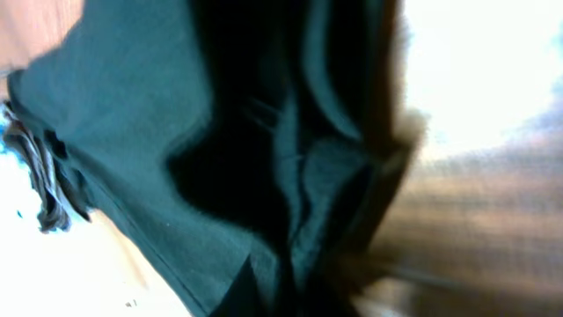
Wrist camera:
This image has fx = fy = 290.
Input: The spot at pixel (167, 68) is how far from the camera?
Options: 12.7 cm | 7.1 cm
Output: 12.7 cm
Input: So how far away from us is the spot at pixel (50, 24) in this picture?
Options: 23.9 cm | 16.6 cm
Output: 23.9 cm
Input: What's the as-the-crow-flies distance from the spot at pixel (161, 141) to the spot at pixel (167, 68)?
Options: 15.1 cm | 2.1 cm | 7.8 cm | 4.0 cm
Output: 4.0 cm
